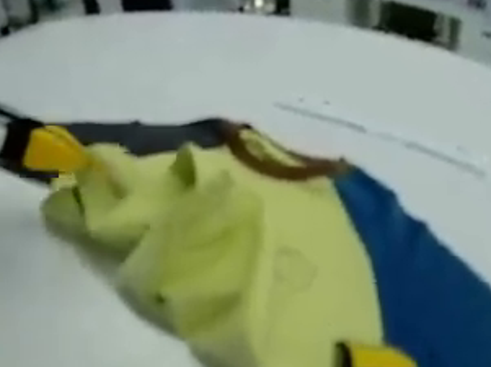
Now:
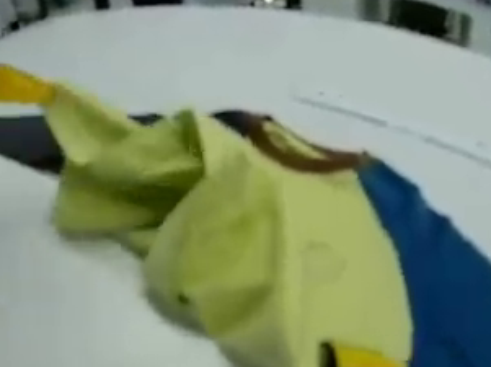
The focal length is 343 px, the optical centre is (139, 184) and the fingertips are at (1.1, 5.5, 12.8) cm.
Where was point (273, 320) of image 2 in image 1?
[242, 325]
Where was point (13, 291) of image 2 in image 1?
[1, 295]
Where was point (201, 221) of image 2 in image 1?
[183, 231]
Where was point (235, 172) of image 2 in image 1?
[219, 188]
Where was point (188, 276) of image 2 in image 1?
[167, 282]
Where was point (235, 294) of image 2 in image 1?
[211, 301]
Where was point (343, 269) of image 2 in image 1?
[314, 276]
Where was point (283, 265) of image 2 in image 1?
[257, 273]
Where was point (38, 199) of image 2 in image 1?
[27, 208]
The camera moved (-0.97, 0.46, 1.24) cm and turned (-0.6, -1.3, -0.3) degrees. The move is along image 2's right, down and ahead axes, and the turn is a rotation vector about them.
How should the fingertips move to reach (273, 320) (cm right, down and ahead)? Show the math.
Same point in image 1: (242, 325)
Lens distortion: too large to triangulate
Estimated depth ≈ 15.7 cm
Right of the camera ≈ 6.9 cm
Down from the camera ≈ 7.0 cm
Offset = (right, down, depth) - fingertips = (6.9, 7.0, 15.7) - (1.1, 5.5, 12.8) = (5.8, 1.5, 2.9) cm
Would closing now pinch that exact spot? no
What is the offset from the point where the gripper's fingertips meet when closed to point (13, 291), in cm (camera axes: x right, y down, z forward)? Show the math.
Same point in image 1: (1, 295)
Lens distortion: too large to triangulate
Estimated depth ≈ 24.7 cm
Right of the camera ≈ -9.9 cm
Down from the camera ≈ 8.4 cm
Offset = (right, down, depth) - fingertips = (-9.9, 8.4, 24.7) - (1.1, 5.5, 12.8) = (-11.0, 2.9, 11.9) cm
Would closing now pinch that exact spot? no
